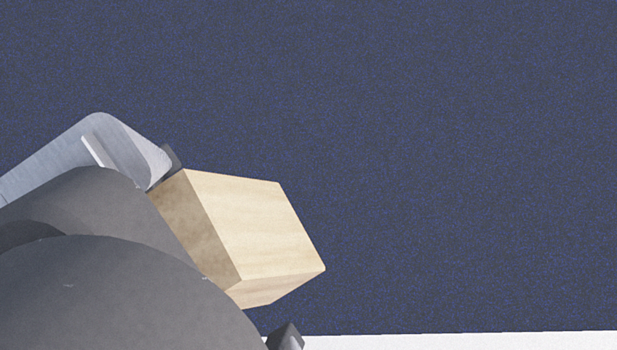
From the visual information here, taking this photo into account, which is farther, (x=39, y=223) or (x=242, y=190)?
(x=242, y=190)

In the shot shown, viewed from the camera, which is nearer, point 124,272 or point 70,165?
point 124,272

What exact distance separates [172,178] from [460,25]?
6.155 feet

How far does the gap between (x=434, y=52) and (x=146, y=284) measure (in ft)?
6.225

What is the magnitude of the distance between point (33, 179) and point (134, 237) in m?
0.035

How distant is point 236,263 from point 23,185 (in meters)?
0.058

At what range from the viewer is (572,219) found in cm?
173.5

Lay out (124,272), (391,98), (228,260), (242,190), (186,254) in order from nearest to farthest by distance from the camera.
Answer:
1. (124,272)
2. (186,254)
3. (228,260)
4. (242,190)
5. (391,98)

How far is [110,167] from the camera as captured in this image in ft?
0.670

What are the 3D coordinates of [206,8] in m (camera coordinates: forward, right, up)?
(2.088, -0.225, 0.366)

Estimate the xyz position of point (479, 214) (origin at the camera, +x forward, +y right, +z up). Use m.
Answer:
(1.741, 0.313, -0.073)

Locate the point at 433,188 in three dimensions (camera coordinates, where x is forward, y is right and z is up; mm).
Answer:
(1779, 234, -25)

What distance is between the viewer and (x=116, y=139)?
20.6 centimetres

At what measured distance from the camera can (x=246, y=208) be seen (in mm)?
266

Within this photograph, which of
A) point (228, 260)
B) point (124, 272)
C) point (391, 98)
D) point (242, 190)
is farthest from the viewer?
point (391, 98)

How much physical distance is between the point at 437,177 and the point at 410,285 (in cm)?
24.7

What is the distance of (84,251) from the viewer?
155mm

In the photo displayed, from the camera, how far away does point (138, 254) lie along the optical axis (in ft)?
0.519

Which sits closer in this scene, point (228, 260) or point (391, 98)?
point (228, 260)

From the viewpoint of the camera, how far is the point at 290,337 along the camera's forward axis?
0.262m

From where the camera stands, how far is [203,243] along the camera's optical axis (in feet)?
0.790

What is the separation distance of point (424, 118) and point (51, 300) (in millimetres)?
1778

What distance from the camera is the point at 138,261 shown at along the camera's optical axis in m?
0.155
